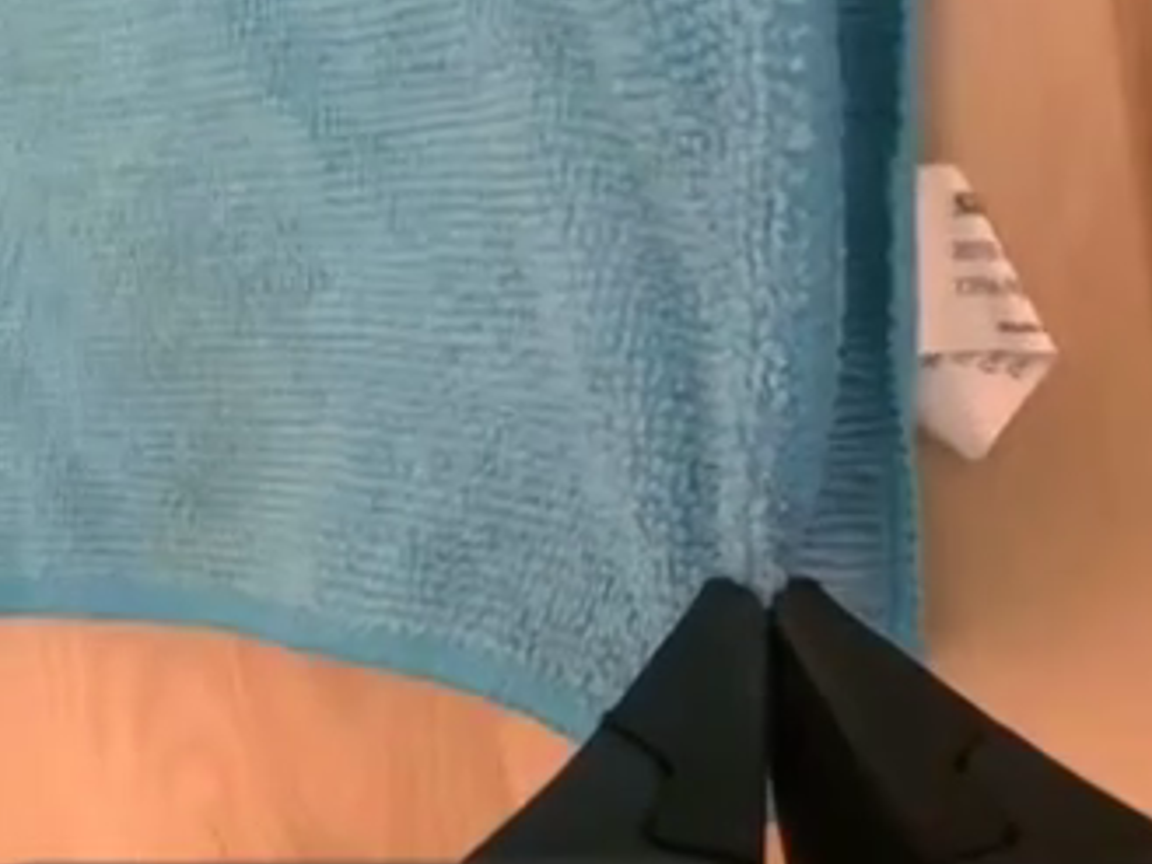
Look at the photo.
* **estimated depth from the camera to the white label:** 13cm.
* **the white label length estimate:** 3cm.
